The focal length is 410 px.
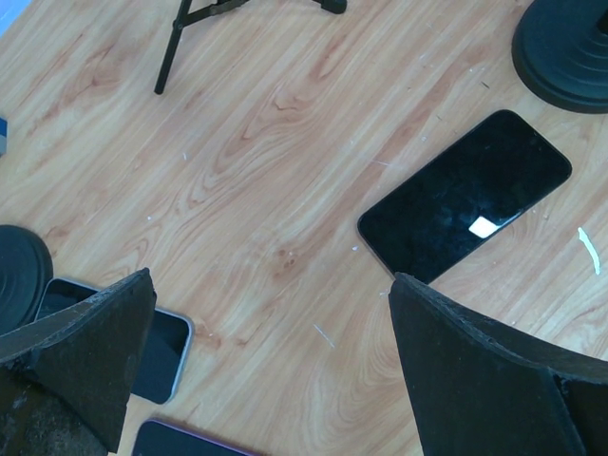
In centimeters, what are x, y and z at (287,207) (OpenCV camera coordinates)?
(-1.4, -1.7, 34.2)

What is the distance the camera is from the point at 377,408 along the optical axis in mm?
296

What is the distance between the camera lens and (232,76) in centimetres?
38.1

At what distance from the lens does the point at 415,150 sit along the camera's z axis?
1.100 ft

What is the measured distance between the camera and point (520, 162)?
31.1cm

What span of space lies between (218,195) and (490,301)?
22.9cm

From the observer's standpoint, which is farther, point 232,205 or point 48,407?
point 232,205

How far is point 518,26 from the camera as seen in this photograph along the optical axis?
33.3cm

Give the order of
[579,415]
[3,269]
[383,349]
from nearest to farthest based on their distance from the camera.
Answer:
[579,415] < [383,349] < [3,269]

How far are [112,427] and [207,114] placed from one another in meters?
0.314

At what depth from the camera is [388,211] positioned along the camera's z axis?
0.322 m

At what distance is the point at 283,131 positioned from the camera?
14.11 inches

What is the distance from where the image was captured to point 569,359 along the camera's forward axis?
0.080m

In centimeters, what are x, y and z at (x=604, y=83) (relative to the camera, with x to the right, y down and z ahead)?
(21.6, -10.4, 31.0)

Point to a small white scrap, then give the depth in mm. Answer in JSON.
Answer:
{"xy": [591, 250], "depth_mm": 298}

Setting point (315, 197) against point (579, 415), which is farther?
point (315, 197)

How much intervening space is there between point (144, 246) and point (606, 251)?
355mm

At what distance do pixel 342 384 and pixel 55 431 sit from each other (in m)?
0.250
